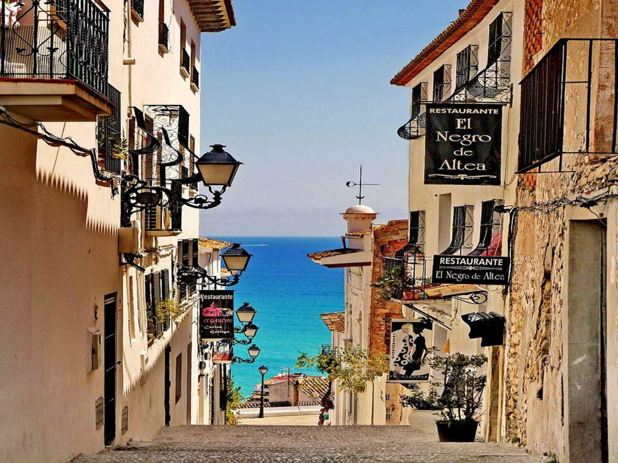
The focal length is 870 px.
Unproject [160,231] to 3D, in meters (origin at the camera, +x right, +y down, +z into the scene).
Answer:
(-2.51, 0.00, 14.70)

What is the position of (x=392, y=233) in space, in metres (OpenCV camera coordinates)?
(2.51, 0.07, 26.12)

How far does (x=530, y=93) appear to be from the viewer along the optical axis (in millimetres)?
9203

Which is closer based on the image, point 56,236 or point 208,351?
point 56,236

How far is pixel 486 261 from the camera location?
508 inches

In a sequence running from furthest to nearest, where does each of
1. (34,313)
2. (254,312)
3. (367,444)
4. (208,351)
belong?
(208,351) > (254,312) > (367,444) > (34,313)

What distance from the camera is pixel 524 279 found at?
12.0 m

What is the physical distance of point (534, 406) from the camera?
1058 centimetres

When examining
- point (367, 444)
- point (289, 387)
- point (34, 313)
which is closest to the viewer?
point (34, 313)

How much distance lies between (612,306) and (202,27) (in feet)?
58.1

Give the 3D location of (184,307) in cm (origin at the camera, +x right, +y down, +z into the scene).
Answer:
(-267, 164, 1858)

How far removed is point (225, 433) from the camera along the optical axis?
16.1 m

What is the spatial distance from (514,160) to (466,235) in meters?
3.86

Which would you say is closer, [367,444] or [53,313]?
[53,313]

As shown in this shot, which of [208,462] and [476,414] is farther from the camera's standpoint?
[476,414]

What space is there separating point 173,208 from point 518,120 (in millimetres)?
5739

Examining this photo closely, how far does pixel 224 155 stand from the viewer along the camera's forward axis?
10.6 meters

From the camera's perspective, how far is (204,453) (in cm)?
1057

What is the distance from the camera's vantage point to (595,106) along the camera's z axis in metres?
8.23

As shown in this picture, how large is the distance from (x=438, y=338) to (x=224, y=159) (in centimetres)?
1178

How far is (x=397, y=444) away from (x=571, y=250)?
5241 millimetres

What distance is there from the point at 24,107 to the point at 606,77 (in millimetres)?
5259

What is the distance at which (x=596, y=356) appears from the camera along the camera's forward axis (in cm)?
861
